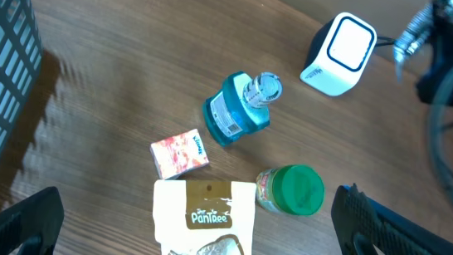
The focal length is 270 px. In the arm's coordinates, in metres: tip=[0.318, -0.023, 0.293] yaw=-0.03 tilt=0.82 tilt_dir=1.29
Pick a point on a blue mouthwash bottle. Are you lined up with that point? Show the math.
Blue mouthwash bottle: at (236, 108)
Where the gripper would land if it went straight down: (140, 198)
Error right in the picture ≈ 0.096 m
Error up in the picture ≈ 0.102 m
Picture right, in the arm's axes = (cos(yaw), sin(yaw)) = (cos(-0.03), sin(-0.03)) = (1.000, -0.030)
Picture up, in the arm's axes = (-sin(yaw), cos(yaw)) = (0.030, 1.000)
Move = error right × picture right + error up × picture up = 0.096 × (1.000, -0.030) + 0.102 × (0.030, 1.000) = (0.099, 0.099) m
Target = tip + move = (0.318, -0.023) + (0.099, 0.099) = (0.417, 0.076) m
Length of the move = √(0.099² + 0.099²) = 0.140 m
Lined up (within 0.02 m)? 0.140 ≥ 0.02, so no
